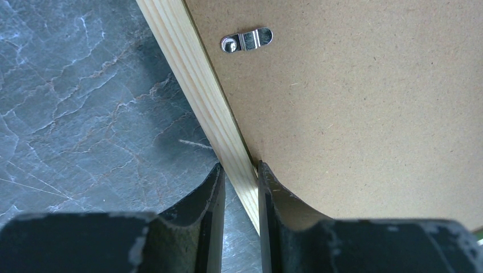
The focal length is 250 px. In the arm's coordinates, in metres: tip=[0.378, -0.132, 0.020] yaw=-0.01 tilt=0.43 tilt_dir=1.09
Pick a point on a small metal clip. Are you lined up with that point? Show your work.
Small metal clip: pixel (249, 41)
Spot straight below the gripper: (242, 167)
Gap right in the picture ≈ 0.004 m
Gap up in the picture ≈ 0.072 m
Picture right, in the arm's axes = (cos(yaw), sin(yaw)) = (cos(-0.01), sin(-0.01)) = (1.000, -0.010)
Picture up, in the arm's axes = (-sin(yaw), cos(yaw)) = (0.010, 1.000)
Move = gap right · picture right + gap up · picture up = 0.004 · (1.000, -0.010) + 0.072 · (0.010, 1.000) = (0.005, 0.072) m
New position = tip + move = (0.378, -0.132) + (0.005, 0.072) = (0.383, -0.060) m
Distance to move = √(0.005² + 0.072²) = 0.072 m
Lined up (within 0.02 m)? 0.072 ≥ 0.02, so no
